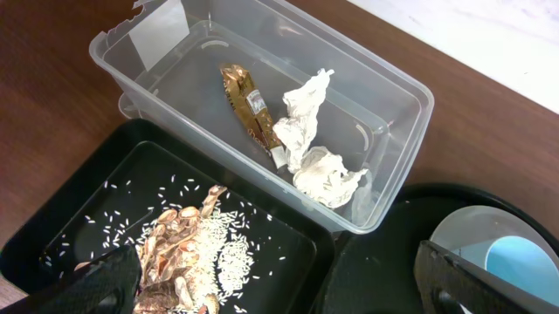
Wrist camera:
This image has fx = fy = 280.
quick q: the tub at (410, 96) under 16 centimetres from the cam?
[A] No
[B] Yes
A
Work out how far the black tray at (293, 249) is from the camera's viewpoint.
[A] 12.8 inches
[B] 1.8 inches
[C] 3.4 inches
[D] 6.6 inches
A
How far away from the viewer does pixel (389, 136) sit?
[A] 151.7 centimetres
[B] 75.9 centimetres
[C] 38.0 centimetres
C
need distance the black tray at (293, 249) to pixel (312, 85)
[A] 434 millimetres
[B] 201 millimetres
B
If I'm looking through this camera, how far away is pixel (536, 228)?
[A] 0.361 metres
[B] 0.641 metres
A
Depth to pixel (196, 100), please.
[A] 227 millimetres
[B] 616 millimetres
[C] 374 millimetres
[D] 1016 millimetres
C
